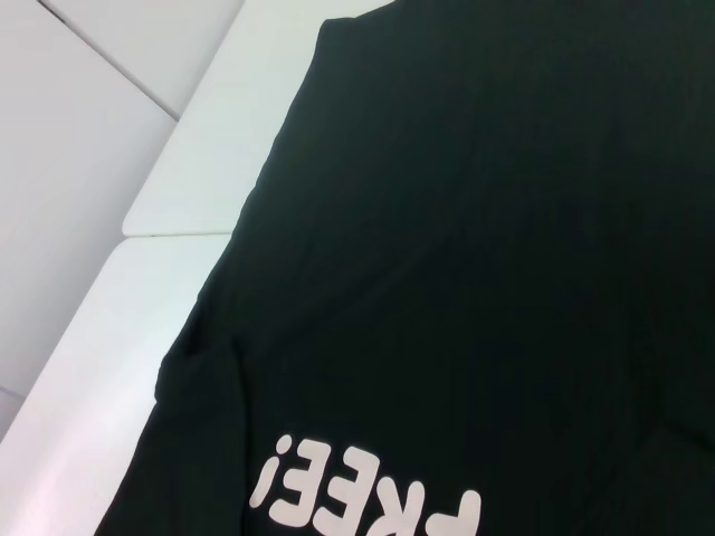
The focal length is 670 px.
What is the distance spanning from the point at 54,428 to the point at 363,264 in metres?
0.372

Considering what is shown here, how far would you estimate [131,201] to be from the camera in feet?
2.786

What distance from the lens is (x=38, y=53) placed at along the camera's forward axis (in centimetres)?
76.0

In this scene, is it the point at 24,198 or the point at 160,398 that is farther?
the point at 24,198

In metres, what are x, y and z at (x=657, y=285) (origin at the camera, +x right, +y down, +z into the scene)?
(0.153, 0.008, 0.357)

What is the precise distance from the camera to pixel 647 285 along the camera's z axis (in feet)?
1.183

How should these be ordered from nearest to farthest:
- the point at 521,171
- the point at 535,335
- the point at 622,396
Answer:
1. the point at 622,396
2. the point at 535,335
3. the point at 521,171

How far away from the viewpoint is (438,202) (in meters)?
0.492

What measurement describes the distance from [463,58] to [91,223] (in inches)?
19.48

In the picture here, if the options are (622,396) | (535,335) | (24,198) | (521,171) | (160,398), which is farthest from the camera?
(24,198)

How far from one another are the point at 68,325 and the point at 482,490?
1.996 ft

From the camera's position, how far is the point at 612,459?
32.6 cm

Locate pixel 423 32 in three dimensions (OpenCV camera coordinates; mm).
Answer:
(54, -217, 619)

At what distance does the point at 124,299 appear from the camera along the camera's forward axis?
716mm

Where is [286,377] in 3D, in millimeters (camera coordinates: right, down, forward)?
(-57, 79, 496)

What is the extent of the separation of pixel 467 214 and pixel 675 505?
0.229 metres

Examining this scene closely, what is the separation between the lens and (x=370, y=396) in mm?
439

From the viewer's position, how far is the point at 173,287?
2.193ft

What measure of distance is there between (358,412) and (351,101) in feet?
1.051

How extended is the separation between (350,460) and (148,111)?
601mm

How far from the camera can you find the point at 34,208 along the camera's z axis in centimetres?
76.9
